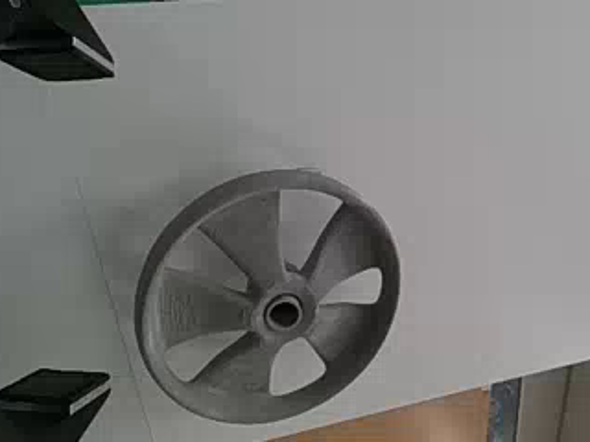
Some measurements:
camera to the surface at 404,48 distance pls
461 mm
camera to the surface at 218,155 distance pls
457 mm
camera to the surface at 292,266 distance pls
448 mm
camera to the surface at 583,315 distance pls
657 mm
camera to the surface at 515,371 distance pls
667 mm
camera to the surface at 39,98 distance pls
407 mm
